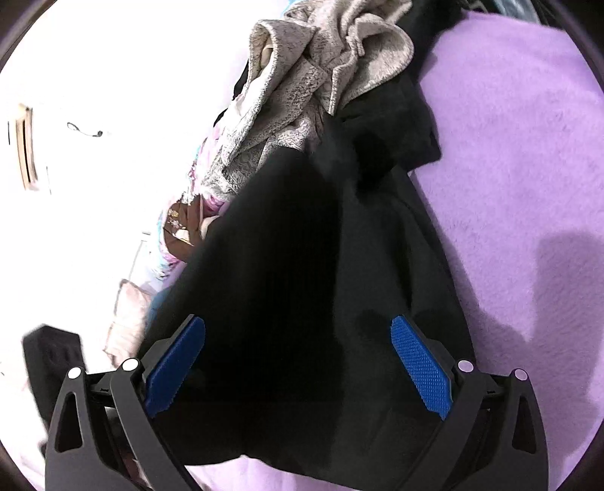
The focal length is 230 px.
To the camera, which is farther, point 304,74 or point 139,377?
point 304,74

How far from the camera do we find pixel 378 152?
0.23 meters

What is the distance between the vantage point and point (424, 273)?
0.14 meters

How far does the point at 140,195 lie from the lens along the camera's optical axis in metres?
1.33

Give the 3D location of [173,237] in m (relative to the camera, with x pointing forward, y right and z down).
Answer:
(1.032, -0.603, -0.072)

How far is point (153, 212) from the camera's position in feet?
4.81

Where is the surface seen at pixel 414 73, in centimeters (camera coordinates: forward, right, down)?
(20.2, 14.7, -22.5)

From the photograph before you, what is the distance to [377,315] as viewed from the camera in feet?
0.49

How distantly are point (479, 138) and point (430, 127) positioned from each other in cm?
6.0

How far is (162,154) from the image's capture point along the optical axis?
3.640ft

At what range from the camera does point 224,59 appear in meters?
0.74

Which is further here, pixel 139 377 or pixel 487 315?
pixel 487 315

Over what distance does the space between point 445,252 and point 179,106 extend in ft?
4.12

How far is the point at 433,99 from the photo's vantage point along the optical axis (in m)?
0.19

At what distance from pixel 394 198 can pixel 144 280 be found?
180.3 cm

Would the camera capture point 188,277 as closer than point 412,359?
No

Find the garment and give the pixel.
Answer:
(302, 283)

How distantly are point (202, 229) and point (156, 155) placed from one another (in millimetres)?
699
